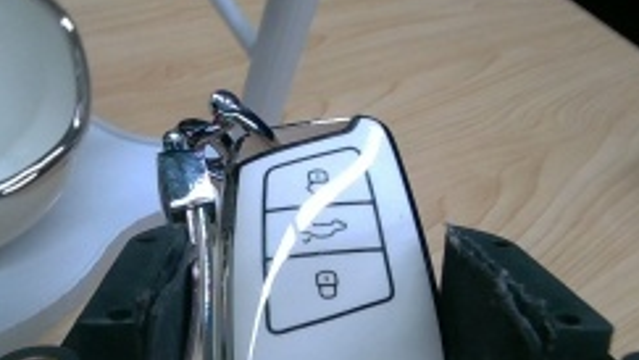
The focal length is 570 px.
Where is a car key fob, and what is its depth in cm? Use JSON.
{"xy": [332, 335], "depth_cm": 9.3}
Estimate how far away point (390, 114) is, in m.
0.38
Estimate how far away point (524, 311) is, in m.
0.08
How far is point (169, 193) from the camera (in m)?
0.11
